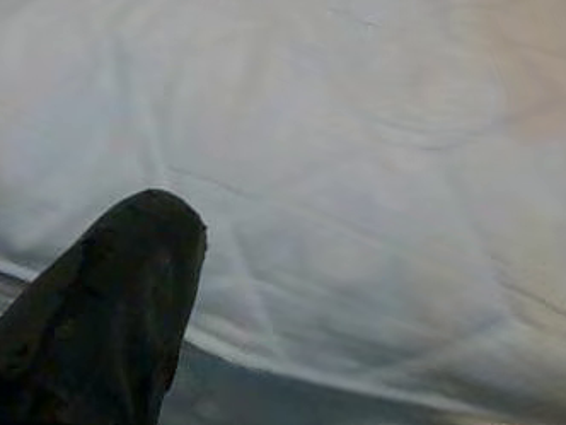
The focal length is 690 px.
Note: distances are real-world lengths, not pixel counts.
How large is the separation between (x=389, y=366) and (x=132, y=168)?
0.577 feet

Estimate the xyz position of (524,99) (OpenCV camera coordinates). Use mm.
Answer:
(129, -60, 352)

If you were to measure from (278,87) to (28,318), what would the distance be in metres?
0.33

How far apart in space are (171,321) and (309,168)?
272 mm

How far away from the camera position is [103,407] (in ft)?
0.23

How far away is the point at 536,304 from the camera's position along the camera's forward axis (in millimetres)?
301

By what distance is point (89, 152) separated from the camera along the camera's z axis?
40.4 cm

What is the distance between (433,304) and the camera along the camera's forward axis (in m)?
0.32

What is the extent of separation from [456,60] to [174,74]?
16.7 cm

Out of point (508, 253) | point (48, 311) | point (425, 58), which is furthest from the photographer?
point (425, 58)

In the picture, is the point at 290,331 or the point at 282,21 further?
the point at 282,21

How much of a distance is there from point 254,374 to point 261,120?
0.447ft

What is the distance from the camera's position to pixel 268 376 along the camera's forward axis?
14.42 inches

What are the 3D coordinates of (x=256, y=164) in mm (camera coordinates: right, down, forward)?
(-13, -26, 368)

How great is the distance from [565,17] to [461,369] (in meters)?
0.22

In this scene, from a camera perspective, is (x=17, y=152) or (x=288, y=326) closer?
(x=288, y=326)

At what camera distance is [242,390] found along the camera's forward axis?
0.40 m

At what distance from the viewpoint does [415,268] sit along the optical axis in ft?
1.06

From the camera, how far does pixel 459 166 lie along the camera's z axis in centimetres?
33.7

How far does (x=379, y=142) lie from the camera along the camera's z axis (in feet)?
1.17

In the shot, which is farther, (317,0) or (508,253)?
(317,0)

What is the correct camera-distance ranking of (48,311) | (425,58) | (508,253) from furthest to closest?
(425,58) > (508,253) > (48,311)

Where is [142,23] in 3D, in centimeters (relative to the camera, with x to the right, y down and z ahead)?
(-9.0, -12.3, 45.4)
